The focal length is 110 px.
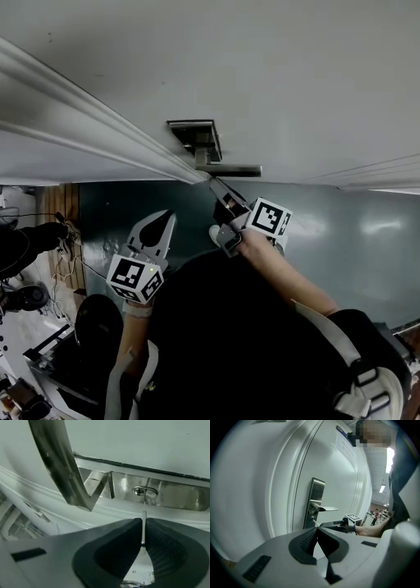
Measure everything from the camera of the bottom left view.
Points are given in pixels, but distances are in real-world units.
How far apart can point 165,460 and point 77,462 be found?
0.123m

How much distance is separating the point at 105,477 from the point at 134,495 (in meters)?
0.054

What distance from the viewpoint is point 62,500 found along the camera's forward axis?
320 millimetres

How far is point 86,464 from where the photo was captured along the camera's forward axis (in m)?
0.154

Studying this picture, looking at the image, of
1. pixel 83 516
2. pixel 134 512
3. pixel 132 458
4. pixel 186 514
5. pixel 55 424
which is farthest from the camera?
pixel 83 516

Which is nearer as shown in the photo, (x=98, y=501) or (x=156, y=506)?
(x=156, y=506)

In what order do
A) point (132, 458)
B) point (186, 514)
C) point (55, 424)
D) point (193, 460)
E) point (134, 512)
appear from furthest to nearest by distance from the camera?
point (134, 512) → point (186, 514) → point (132, 458) → point (193, 460) → point (55, 424)

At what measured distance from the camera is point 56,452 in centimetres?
8.2

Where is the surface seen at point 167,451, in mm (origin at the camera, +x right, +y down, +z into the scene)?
(66, -55, 96)

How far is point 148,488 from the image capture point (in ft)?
0.471

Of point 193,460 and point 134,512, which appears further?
point 134,512

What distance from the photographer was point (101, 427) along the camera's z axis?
0.107m

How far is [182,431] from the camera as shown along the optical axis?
0.230 feet

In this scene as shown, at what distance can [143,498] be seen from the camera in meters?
0.165

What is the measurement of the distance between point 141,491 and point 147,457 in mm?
54

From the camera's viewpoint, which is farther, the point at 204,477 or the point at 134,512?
the point at 134,512

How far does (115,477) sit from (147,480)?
44mm

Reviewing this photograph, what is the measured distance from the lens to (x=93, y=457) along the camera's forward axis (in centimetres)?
15.2

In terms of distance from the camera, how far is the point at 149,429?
3.35 inches

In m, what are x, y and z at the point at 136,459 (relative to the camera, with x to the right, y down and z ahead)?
(0.037, -0.054, 0.123)

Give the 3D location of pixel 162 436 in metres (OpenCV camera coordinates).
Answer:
(0.055, -0.067, 0.085)

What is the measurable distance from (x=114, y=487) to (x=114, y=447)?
63mm

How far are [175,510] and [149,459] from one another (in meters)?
0.123
